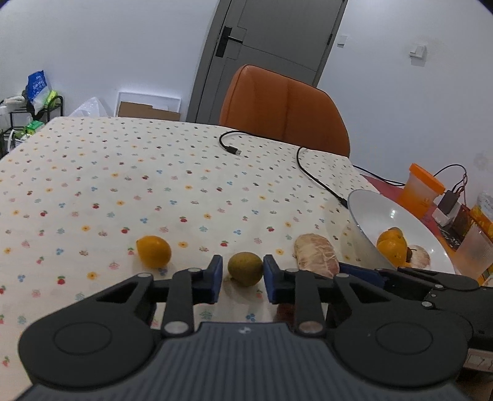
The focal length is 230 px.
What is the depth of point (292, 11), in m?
1.124
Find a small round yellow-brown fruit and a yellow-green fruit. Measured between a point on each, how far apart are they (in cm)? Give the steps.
Small round yellow-brown fruit: at (154, 251), depth ≈ 14.6 cm
Yellow-green fruit: at (245, 267), depth ≈ 15.4 cm
Offset in the image plane ≈ 6.3 cm
Depth offset = 15.4 − 14.6 = 0.8 cm
Total distance = √(offset in the image plane² + depth offset²) = √(6.3² + 0.8²) = 6.4 cm
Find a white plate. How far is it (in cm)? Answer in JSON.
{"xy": [373, 213], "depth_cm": 30.6}
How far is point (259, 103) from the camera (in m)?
0.530
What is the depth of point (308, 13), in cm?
114.1
